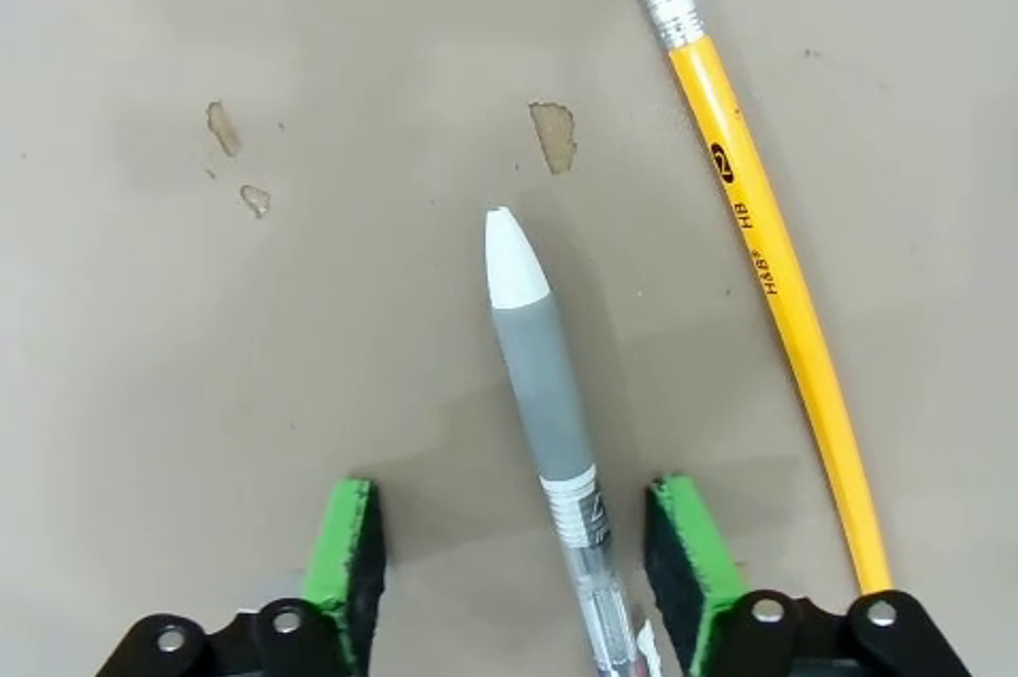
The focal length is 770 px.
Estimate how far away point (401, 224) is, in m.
0.134
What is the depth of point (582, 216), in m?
0.132
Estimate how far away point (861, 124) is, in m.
0.124
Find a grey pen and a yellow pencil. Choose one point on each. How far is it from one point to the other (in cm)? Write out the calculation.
Grey pen: at (527, 324), depth ≈ 13.2 cm
Yellow pencil: at (669, 1), depth ≈ 11.4 cm
Offset across the image ≈ 5.6 cm
Depth offset = 13.2 - 11.4 = 1.8 cm
Distance = √(offset across the image² + depth offset²) = √(5.6² + 1.8²) = 5.9 cm
